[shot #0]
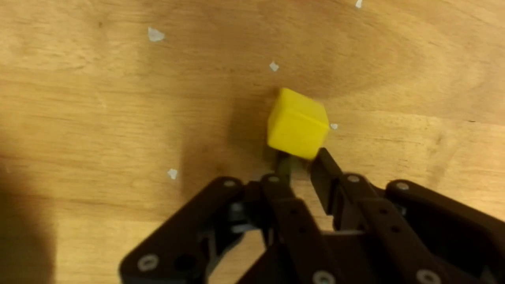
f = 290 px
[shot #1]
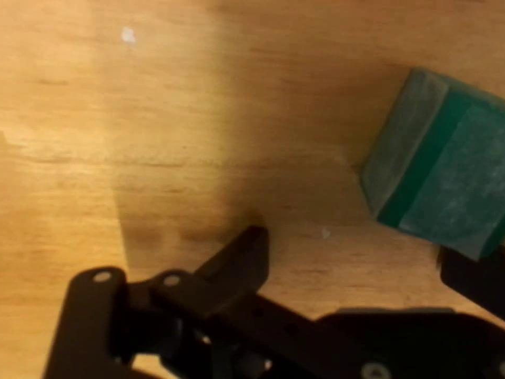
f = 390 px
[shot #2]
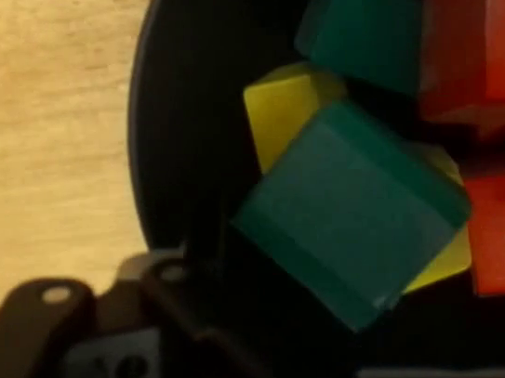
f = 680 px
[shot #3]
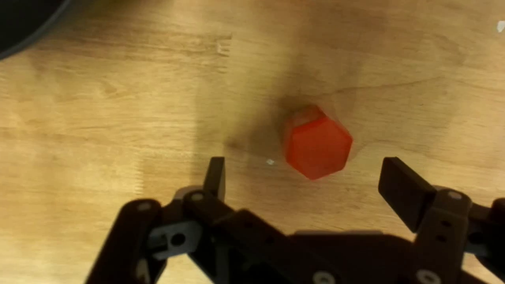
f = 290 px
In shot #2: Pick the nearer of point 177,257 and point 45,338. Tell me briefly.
It's point 45,338.
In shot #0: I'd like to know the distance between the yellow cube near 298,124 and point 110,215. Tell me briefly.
My estimate is 11 cm.
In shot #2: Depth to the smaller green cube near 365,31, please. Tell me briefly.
About 17 cm.
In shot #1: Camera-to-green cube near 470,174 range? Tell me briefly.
The depth is 9 cm.
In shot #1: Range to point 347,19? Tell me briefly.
About 10 cm.
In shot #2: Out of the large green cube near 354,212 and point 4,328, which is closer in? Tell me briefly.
point 4,328
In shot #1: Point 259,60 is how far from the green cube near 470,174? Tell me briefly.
~6 cm
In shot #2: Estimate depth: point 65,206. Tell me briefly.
Looks like 23 cm.
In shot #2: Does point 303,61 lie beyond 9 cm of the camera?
yep
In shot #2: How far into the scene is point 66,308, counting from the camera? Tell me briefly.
Around 11 cm.
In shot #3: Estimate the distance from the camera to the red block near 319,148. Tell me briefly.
16 cm, roughly.
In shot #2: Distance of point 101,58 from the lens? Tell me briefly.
Point 101,58 sits about 21 cm away.
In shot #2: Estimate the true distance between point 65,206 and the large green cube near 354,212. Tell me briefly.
Around 12 cm.
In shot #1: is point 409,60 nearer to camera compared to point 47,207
yep
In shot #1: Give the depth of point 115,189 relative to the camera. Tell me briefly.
About 14 cm.
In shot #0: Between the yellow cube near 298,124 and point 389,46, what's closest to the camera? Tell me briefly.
Going with the yellow cube near 298,124.
